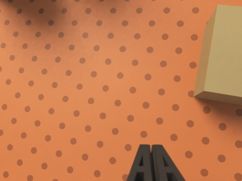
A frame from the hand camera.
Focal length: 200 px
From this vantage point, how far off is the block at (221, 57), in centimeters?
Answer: Around 14.2 cm
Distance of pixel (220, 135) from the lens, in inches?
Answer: Around 6.8 in
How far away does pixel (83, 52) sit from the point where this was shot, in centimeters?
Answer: Around 20.5 cm
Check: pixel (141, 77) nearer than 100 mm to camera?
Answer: No
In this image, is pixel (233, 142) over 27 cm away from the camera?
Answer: No
